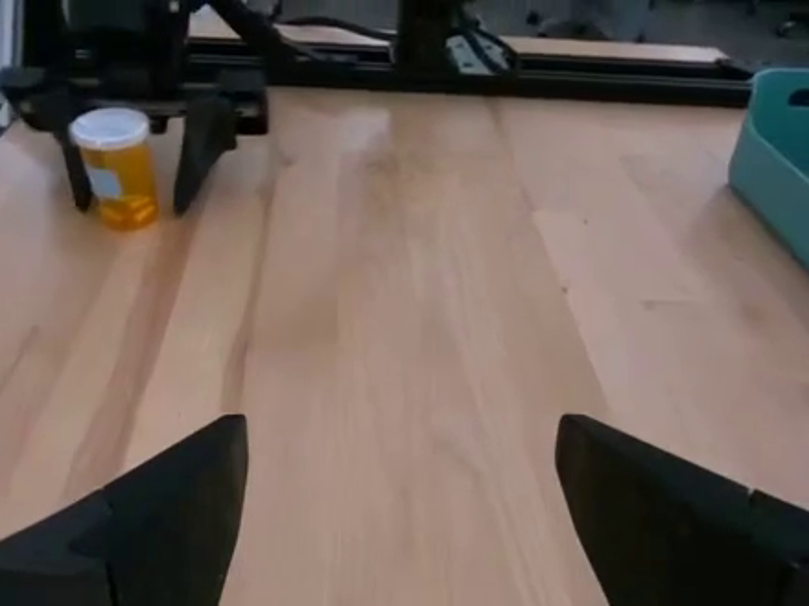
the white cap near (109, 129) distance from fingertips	13 in
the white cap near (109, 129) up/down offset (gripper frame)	up: 2 in
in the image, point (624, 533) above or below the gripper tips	below
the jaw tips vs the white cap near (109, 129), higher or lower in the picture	lower
